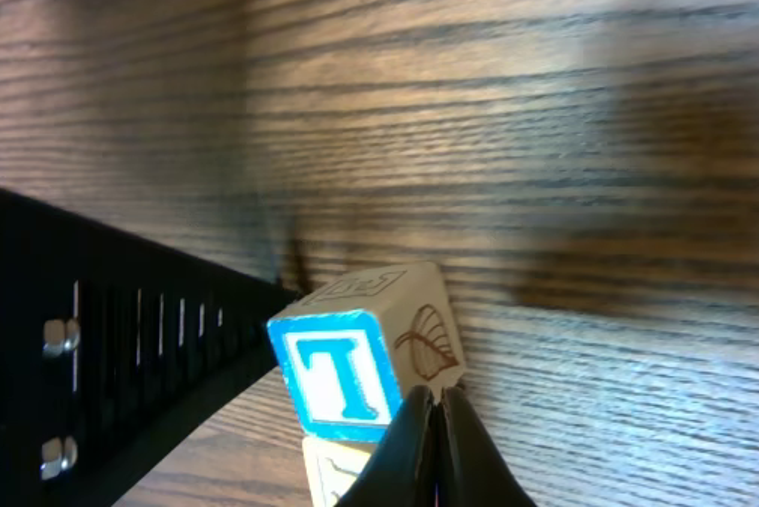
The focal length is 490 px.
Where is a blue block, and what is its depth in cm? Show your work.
Position in the image: (329, 346)
Edges: (320, 314), (357, 440)
Apparent size = sqrt((357 - 320)^2 + (440 - 314)^2) = 131 px
Physical size: about 2.9 cm
Depth = focal length * physical size / apparent size = 490 * 2.9 / 131 = 10.8 cm
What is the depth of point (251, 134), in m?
0.136
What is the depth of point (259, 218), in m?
0.143
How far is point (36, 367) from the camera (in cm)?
7.8
